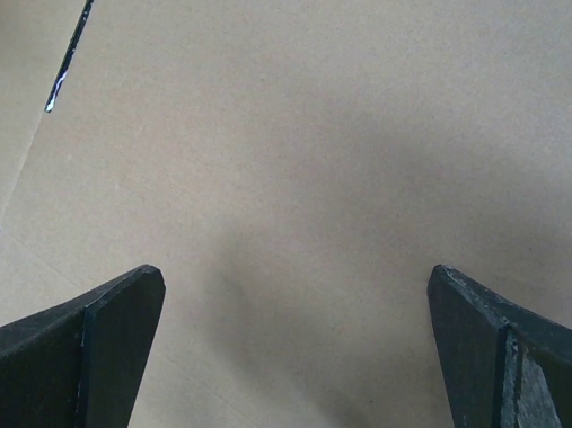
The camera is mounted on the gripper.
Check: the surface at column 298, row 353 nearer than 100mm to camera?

No.

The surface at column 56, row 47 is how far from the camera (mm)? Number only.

232

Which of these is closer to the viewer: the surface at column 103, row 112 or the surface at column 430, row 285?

surface at column 430, row 285

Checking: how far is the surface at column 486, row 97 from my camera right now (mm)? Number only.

148

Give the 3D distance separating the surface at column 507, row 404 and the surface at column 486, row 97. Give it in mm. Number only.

96

